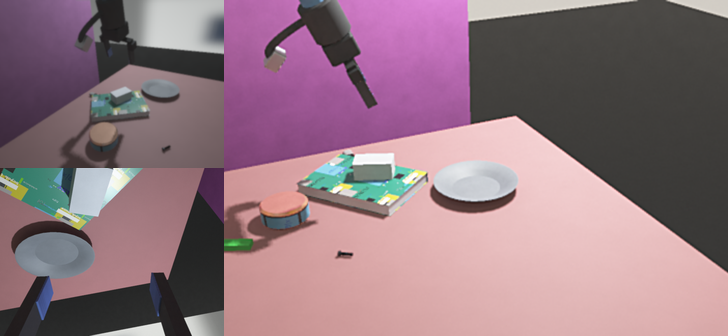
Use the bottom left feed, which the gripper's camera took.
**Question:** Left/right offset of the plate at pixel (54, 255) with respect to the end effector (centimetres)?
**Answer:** Left 11.7 centimetres.

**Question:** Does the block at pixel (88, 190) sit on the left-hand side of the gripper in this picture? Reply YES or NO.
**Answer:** YES.

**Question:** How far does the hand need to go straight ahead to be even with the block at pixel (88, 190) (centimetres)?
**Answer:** ~12.2 centimetres.

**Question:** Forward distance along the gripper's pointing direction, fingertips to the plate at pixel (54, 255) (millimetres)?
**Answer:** ~232 millimetres.

